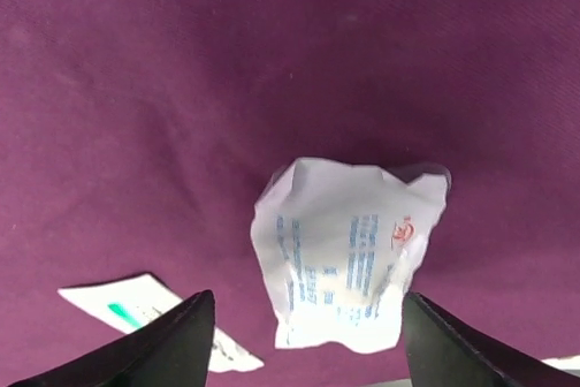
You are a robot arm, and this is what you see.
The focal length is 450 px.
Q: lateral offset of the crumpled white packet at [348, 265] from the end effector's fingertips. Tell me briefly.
It's 1.2 cm to the right.
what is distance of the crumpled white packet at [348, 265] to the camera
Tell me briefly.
Close to 13.8 cm.
